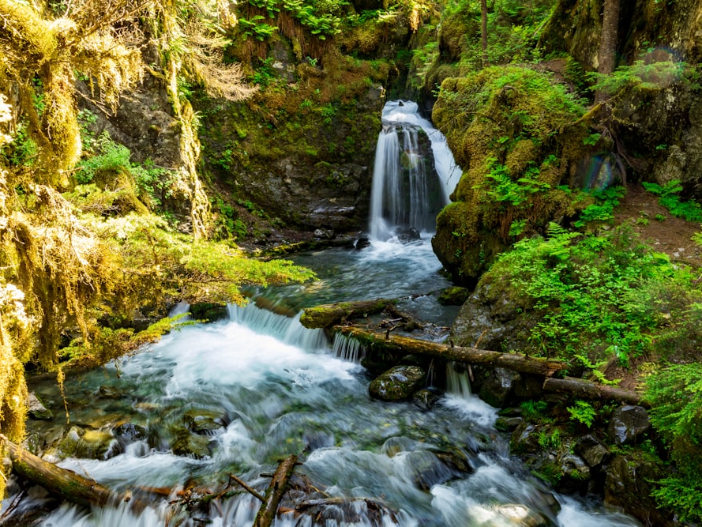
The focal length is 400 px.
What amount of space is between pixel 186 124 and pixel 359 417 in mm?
9796

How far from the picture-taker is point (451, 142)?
10023 mm

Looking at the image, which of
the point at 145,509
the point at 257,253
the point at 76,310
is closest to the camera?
the point at 76,310

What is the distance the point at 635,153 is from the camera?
8234 mm

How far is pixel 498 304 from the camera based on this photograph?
6.86 metres

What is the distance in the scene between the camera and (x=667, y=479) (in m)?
3.97

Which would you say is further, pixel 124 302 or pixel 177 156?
pixel 177 156

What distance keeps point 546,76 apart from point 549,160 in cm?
259

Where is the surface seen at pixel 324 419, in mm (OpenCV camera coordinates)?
(-420, 2467, 6398)

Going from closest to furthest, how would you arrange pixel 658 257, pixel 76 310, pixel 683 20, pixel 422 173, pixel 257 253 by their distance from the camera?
pixel 76 310, pixel 658 257, pixel 683 20, pixel 257 253, pixel 422 173

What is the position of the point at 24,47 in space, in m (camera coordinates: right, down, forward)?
(-2.03, -1.34, 2.56)

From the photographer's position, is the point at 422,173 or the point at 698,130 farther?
the point at 422,173

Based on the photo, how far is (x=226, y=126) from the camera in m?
14.2

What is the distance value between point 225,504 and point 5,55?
449cm

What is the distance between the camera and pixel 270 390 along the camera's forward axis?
7246 millimetres

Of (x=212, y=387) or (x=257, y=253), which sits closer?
(x=212, y=387)

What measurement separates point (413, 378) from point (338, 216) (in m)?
9.49

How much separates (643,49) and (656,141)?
202 centimetres

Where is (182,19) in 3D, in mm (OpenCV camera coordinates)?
(-4500, -6540, 10949)

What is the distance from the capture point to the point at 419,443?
569 centimetres

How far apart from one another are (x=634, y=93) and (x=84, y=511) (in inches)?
437

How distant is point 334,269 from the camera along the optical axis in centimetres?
1231

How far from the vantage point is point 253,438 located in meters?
5.93
